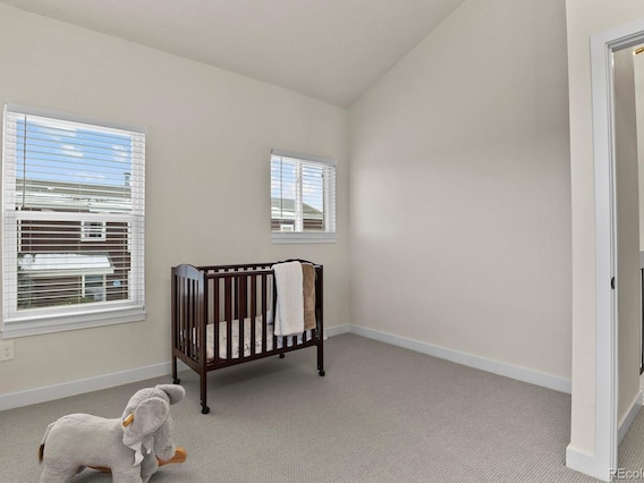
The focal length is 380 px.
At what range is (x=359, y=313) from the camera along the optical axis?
4017 millimetres

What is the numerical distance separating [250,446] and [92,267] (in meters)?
1.62

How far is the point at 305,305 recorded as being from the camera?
2.73 meters

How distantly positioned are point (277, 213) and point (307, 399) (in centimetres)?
175

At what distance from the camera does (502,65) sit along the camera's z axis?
2.86 metres

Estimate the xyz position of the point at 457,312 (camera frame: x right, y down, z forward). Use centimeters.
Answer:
(113, 59, 316)

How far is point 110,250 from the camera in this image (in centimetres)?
264

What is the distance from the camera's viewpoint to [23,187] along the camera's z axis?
2305mm

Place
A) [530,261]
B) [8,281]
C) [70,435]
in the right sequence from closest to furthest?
[70,435] < [8,281] < [530,261]

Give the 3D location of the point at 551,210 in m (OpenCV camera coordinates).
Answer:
(1.57, -0.21, 2.62)

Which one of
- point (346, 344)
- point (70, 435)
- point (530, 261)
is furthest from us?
point (346, 344)

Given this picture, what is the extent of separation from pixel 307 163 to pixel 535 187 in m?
2.03

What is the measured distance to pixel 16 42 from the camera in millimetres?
2279

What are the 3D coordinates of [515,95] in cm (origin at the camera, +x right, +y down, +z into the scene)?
(141, -107, 279)

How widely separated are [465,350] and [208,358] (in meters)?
2.03

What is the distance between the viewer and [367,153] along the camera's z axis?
153 inches

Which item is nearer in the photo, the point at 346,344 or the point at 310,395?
the point at 310,395

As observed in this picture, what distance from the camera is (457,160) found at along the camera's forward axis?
3.14m

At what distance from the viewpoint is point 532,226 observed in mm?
2719

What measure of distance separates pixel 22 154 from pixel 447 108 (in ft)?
10.1

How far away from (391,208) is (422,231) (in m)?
0.42

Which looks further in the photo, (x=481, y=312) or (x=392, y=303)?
(x=392, y=303)

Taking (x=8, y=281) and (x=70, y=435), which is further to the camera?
(x=8, y=281)
